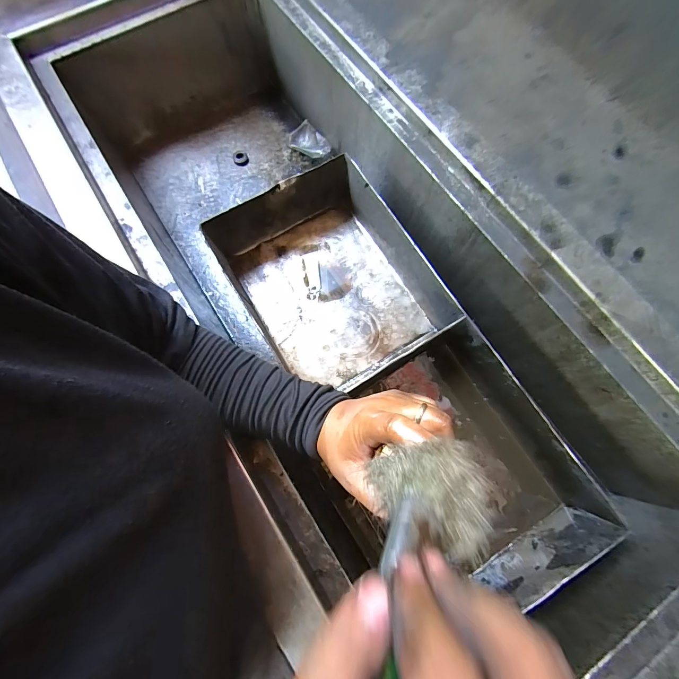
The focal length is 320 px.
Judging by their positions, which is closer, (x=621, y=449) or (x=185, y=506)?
(x=185, y=506)

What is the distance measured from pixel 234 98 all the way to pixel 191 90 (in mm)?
89

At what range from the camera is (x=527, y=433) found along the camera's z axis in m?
0.49

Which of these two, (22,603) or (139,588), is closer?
(22,603)

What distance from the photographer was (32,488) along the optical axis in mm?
132

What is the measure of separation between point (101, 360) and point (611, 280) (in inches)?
20.06

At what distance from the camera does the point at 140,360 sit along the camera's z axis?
0.20m

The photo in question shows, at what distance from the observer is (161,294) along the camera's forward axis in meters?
0.31

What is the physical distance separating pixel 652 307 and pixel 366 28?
57.4 cm

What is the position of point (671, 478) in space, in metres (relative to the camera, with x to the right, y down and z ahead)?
(0.407, 0.170, 0.390)

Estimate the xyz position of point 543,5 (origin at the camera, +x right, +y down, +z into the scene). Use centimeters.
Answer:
(29.2, -47.8, 45.5)

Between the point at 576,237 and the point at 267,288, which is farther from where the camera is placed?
the point at 267,288

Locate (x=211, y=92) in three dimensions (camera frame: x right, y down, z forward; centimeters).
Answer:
(-27.9, -53.7, 69.1)

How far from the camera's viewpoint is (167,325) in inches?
11.29

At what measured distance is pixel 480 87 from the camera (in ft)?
1.51

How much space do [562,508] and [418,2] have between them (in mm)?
822

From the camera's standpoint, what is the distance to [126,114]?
64.7cm

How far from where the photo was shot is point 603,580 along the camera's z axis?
38.9cm

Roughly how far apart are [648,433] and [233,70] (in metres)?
0.97

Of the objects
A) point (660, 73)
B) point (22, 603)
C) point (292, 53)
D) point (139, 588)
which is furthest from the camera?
point (292, 53)

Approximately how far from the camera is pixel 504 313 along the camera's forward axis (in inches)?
19.30

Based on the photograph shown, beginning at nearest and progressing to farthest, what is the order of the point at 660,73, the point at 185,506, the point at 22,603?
the point at 22,603 → the point at 185,506 → the point at 660,73

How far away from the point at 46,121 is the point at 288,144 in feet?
1.31
